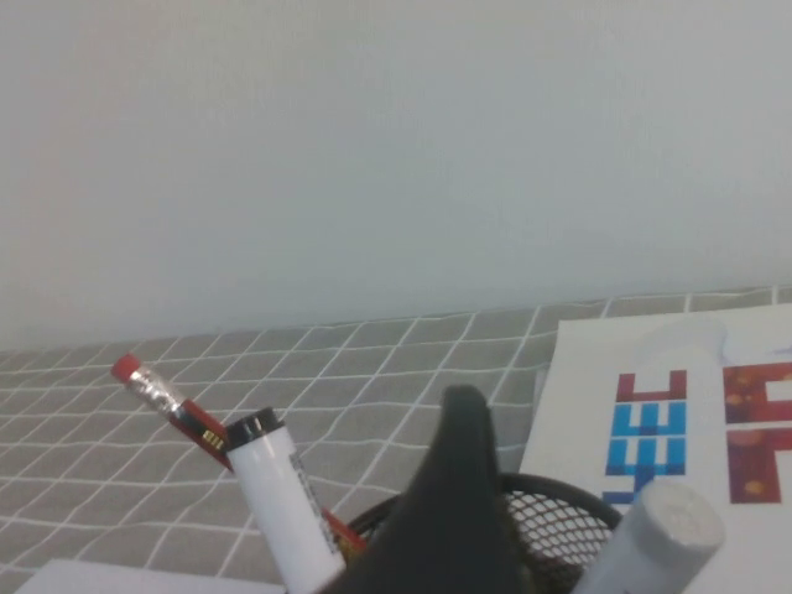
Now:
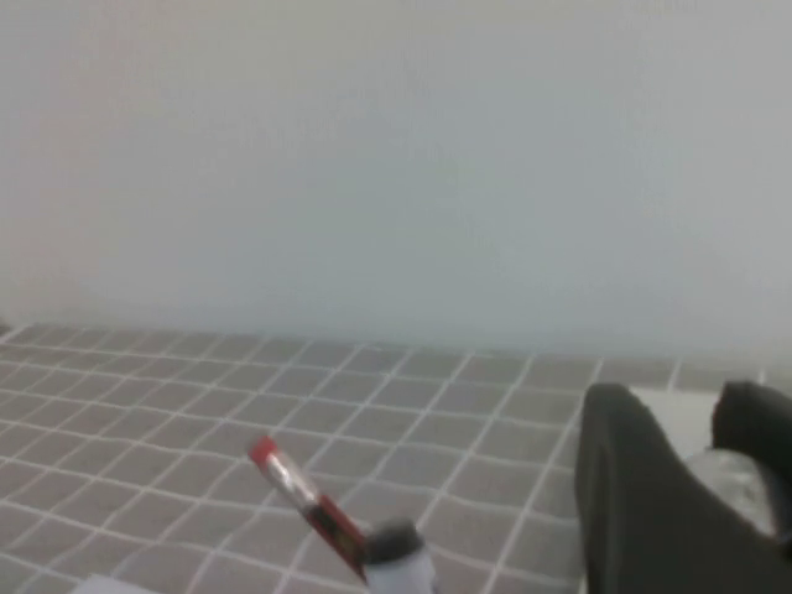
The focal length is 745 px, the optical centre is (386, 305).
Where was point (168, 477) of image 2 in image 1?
[127, 469]
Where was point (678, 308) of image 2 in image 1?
[602, 245]
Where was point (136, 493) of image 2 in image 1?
[97, 487]
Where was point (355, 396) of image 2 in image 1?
[307, 372]
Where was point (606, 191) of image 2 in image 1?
[518, 139]
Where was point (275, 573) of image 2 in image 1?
[230, 534]
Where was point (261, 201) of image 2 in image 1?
[197, 196]
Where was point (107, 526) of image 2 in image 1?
[68, 520]
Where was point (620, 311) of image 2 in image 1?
[549, 255]
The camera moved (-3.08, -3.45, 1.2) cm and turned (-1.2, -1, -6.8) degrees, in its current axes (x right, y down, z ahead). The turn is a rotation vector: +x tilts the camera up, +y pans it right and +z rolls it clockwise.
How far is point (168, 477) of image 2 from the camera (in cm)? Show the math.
In image 1: (127, 469)
Lens distortion: small
With the camera's turn undone = (127, 469) rotated by (1.2, 1, 6.8) degrees = (126, 421)
Shift in y = 421 - 477 = -56 px
Pixels from centre = 421 - 305 = 116 px
Depth = (focal length * move down - pixels from centre * move ahead) / shift = (745 * (-3.45) - 116 * 1.2) / (-56) = (-2570.25 - 139.2) / (-56) = -2709.45 / (-56) = 48.4 cm
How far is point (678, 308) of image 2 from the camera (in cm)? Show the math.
In image 1: (602, 245)
Lens distortion: small
With the camera's turn undone = (602, 245) rotated by (1.2, 1, 6.8) degrees = (623, 256)
Shift in x = 623 - 678 = -55 px
Pixels from centre = 623 - 386 = 237 px
Depth = (focal length * move right - pixels from centre * move ahead) / shift = (745 * (-3.08) - 237 * 1.2) / (-55) = (-2294.6 - 284.4) / (-55) = -2579 / (-55) = 46.9 cm
